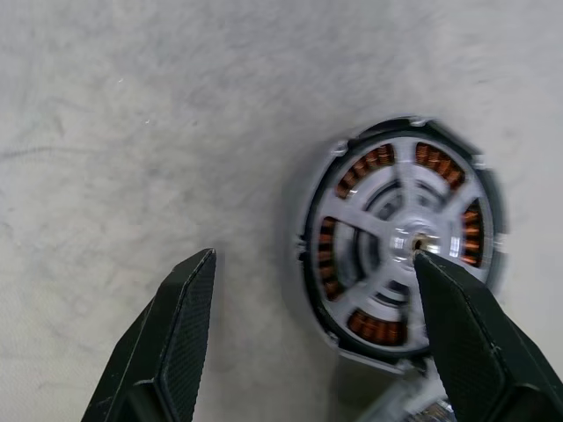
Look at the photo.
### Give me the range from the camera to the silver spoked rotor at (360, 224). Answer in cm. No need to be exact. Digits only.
10

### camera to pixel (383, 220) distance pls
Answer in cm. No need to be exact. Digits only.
10

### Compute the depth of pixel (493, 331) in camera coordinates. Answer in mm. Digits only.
67

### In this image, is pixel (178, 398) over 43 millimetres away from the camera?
Yes

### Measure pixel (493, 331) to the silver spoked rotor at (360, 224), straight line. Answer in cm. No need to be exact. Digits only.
4

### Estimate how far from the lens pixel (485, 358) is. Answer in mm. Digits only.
66

